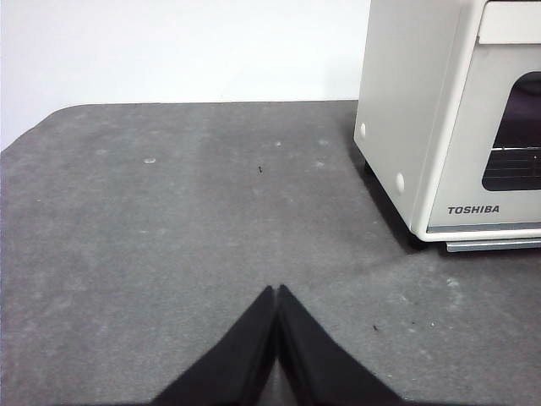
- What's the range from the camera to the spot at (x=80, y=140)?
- 21.9 inches.
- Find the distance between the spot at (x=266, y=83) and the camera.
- 27.8 inches.
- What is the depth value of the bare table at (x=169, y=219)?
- 15.1 inches.
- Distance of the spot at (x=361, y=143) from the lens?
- 17.8 inches.
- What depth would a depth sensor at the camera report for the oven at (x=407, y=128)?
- 12.6 inches.
